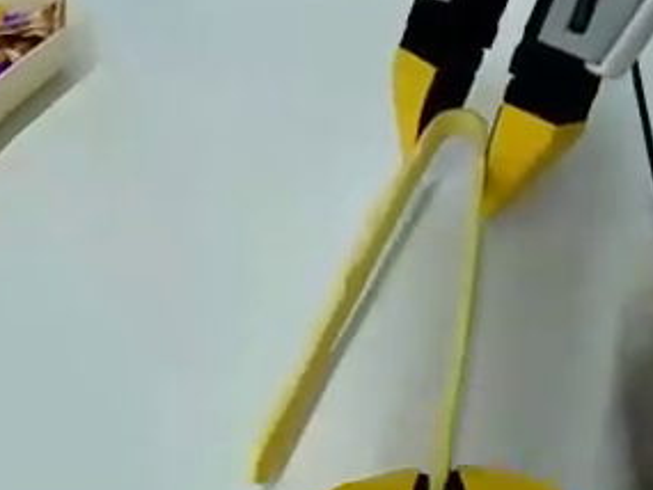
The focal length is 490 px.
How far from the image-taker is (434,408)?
0.445 ft

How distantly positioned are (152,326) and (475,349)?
0.106 m

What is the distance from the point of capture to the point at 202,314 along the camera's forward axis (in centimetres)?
15.7

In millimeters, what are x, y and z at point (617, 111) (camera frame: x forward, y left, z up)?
(229, -160, 77)

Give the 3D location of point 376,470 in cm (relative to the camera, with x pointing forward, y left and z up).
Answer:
(12.5, -1.2, -6.3)

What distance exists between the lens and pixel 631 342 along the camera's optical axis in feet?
0.474

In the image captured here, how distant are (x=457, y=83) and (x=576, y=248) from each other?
7.9cm

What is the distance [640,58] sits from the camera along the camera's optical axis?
27.3cm

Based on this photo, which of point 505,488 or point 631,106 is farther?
point 631,106

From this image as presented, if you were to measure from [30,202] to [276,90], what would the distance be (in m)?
0.130

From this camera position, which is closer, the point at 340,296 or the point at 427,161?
the point at 340,296

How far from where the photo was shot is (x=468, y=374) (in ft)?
0.465

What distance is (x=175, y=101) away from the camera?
230 mm

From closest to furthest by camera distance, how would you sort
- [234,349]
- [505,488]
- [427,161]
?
1. [505,488]
2. [234,349]
3. [427,161]

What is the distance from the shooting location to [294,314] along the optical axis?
15.7 centimetres

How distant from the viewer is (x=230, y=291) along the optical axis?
0.162m

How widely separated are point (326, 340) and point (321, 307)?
0.51 inches

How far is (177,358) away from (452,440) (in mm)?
88

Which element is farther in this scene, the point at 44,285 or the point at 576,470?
the point at 44,285

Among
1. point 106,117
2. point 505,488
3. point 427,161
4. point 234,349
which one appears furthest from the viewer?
point 106,117

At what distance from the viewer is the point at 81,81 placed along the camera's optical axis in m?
0.249

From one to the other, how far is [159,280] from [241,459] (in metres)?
0.070

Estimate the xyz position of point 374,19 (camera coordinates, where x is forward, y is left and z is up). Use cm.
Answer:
(28.2, -2.5, 14.2)
